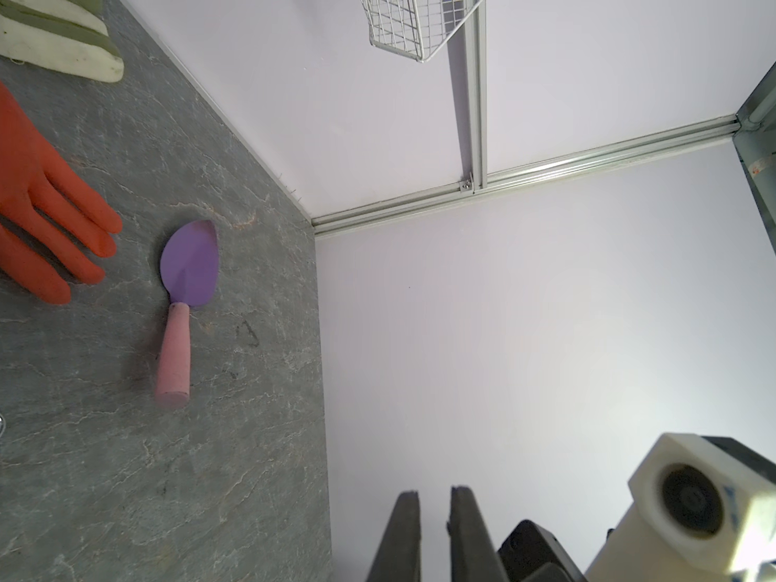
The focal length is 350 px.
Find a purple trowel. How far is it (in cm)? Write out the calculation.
Position in the image: (189, 260)
Endpoints: (183, 405), (191, 222)
Size in pixels = √((191 − 183)² + (405 − 222)²) = 183 px
Real size ≈ 19.5 cm
Distance from the camera = focal length × real size ÷ size in pixels = 350 × 19.5 ÷ 183 = 37.3 cm
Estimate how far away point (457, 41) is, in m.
0.511
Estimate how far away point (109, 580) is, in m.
0.264
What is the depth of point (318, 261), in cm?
83.1
